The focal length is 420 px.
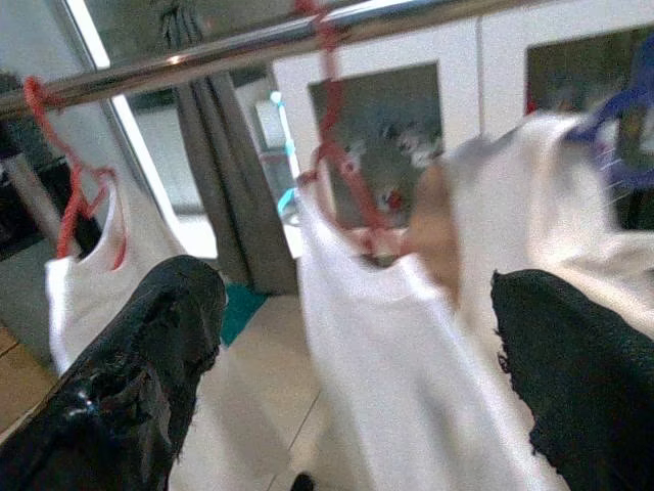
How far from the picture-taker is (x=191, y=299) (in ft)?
0.275

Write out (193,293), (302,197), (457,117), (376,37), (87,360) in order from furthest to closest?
(457,117) → (302,197) → (376,37) → (193,293) → (87,360)

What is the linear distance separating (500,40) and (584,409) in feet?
2.117

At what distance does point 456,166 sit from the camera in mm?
293

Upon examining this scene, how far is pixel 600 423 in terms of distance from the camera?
6.9 cm

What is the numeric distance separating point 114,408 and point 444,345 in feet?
0.563

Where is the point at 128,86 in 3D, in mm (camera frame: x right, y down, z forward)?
(-138, -109, 291)

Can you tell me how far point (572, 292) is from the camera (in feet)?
0.265

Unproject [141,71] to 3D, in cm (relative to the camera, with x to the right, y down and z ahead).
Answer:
(-12.0, -11.2, 27.1)

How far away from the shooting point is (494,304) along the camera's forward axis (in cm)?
10.5

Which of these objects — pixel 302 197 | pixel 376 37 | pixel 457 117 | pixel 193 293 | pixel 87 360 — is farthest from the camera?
pixel 457 117

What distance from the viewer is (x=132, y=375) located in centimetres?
6.4

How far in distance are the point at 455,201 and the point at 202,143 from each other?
3.570ft

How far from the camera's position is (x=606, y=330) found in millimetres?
69

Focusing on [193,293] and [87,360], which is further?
[193,293]

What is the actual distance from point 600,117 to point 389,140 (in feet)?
2.248

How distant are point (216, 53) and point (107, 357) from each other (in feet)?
0.744

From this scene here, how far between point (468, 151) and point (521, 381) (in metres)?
0.218

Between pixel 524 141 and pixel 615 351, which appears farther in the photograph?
pixel 524 141

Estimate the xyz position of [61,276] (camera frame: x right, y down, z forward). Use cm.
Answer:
(-19.1, 2.6, 29.9)

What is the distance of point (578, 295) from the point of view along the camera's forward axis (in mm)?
79

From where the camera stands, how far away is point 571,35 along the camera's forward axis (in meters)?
0.566

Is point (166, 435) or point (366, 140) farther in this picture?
point (366, 140)
